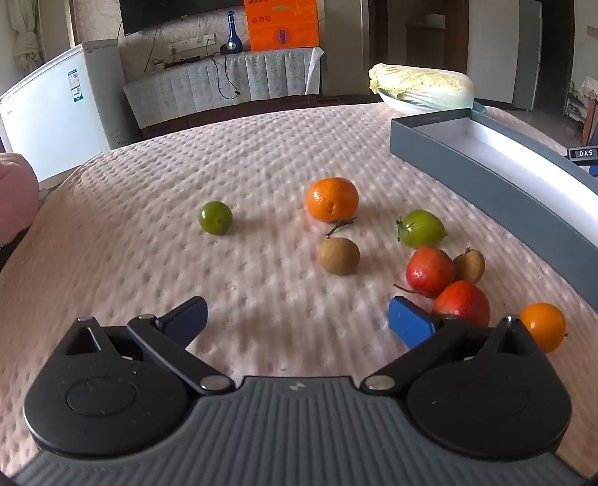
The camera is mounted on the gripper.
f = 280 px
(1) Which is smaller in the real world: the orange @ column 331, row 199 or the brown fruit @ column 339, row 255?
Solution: The brown fruit
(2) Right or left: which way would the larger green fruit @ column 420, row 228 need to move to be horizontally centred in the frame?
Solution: Left
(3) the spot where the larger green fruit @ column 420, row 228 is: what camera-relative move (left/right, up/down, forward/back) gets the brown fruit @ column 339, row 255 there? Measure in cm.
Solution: Right by 5.9 cm, then up by 1.7 cm, then forward by 0.9 cm
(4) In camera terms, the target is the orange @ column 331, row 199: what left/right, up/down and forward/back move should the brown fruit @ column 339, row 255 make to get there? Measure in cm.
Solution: Left by 0.2 cm, then up by 3.8 cm, then forward by 2.7 cm
